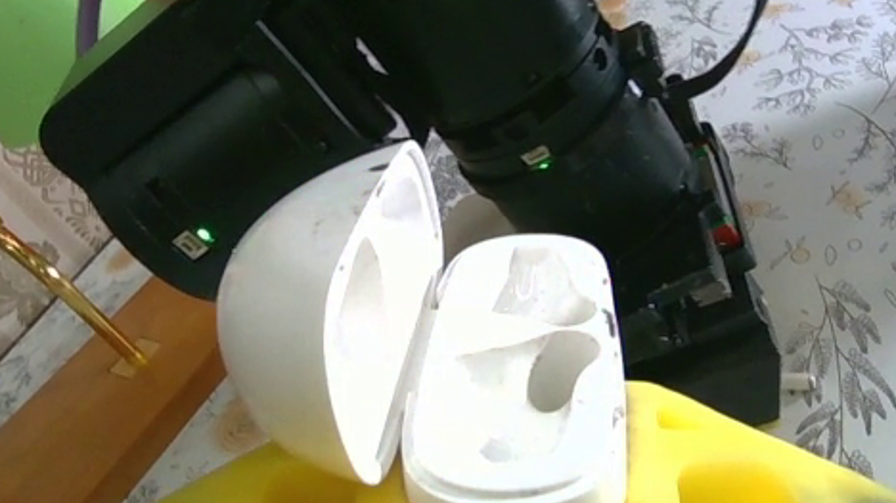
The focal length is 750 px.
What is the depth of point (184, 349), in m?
0.42
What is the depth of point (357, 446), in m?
0.07
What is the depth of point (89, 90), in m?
0.16
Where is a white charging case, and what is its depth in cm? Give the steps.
Location: (517, 431)
Opposite edges: (230, 377), (623, 377)
Size in the image = 623 − 230 = 393 px
Real size ≈ 3.8 cm
Depth = focal length × real size ÷ size in the image = 750 × 3.8 ÷ 393 = 7.3 cm
